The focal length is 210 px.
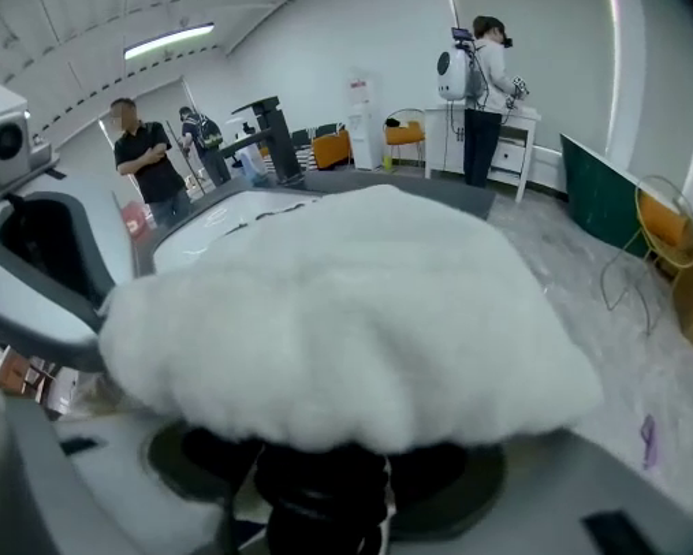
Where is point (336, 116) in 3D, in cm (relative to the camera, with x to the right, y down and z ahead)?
(-8.7, -245.1, 272.4)

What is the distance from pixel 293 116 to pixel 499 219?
362.4cm

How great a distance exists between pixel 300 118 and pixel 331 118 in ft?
2.37

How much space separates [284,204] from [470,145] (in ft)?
5.80

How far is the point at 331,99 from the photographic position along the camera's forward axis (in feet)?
8.35

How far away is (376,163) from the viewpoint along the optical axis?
2.71 meters

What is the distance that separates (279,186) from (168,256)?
29.6cm

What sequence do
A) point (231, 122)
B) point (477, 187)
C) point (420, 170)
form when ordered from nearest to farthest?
point (477, 187) → point (231, 122) → point (420, 170)

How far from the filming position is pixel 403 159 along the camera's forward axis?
2600 mm

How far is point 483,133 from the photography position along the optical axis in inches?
48.76

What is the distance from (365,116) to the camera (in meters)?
2.24

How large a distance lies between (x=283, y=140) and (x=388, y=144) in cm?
206.5

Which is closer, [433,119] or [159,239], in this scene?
[159,239]

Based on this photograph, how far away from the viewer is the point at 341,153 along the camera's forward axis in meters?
2.92

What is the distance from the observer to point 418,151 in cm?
233.6

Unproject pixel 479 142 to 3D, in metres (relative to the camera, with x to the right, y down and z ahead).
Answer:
(1.020, -1.016, 1.305)

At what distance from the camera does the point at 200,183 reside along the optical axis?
344.7cm

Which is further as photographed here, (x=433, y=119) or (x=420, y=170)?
(x=420, y=170)

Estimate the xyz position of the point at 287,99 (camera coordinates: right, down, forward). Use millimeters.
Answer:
(-932, -3149, 2898)

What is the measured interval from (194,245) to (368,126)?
2.78 m

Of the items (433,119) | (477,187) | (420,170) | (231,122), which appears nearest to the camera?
(477,187)

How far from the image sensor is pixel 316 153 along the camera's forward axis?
103.99 inches

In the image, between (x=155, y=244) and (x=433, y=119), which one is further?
(x=433, y=119)
